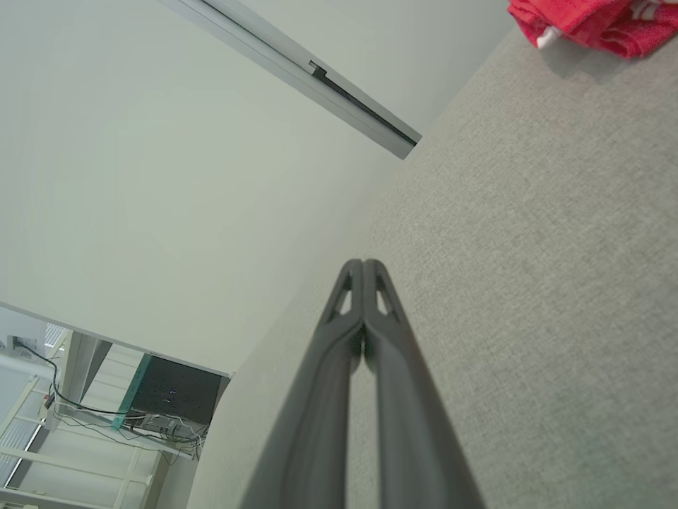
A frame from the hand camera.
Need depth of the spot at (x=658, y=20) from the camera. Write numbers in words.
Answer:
one hundred fifty-nine millimetres
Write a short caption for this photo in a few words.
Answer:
Gripper over a grey fabric surface
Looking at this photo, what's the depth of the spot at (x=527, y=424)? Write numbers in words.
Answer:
one hundred fifty-two millimetres
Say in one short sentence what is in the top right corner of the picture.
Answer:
It is a crumpled piece of red and white cloth.
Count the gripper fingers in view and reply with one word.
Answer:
Two
